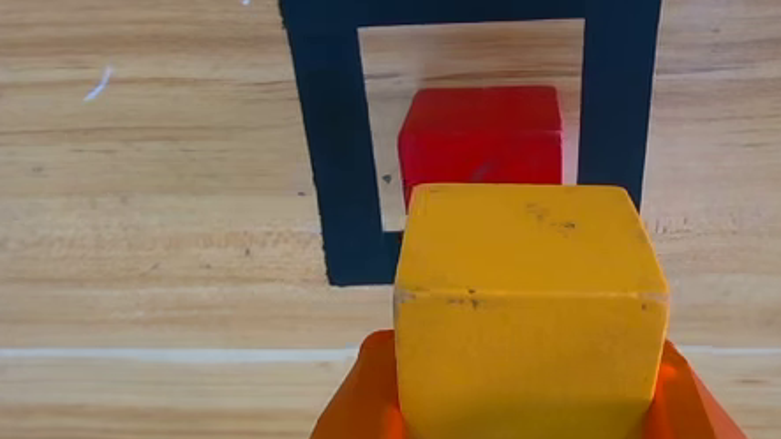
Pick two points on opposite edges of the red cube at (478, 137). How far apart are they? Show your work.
True span ≈ 3.8 cm
Endpoints: (399, 147), (560, 128)
Apparent span = √((560 - 399)² + (147 - 128)²) = 162 px
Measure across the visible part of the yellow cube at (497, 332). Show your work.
True span ≈ 4.3 cm
Endpoints: (395, 332), (665, 332)
Apparent span = 665 - 395 = 270 px
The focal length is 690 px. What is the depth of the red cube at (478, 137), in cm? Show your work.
Depth = focal length × true span / apparent span = 690 × 3.8 / 162 = 16.2 cm
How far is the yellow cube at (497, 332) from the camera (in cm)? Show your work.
Depth = focal length × true span / apparent span = 690 × 4.3 / 270 = 11.0 cm
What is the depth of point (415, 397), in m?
0.12
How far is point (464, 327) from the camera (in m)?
0.11
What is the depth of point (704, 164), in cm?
20.7
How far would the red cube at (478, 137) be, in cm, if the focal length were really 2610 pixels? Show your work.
Depth = focal length × true span / apparent span = 2610 × 3.8 / 162 = 61.2 cm
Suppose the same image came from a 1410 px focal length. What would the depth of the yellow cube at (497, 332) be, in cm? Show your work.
Depth = focal length × true span / apparent span = 1410 × 4.3 / 270 = 22.5 cm
